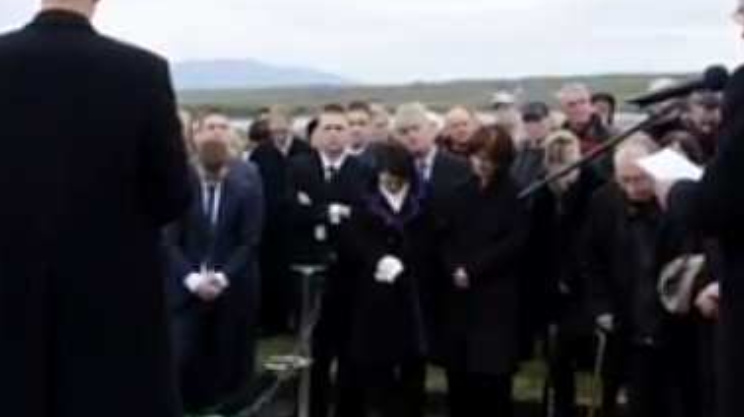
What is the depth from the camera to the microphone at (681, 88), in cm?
606.2
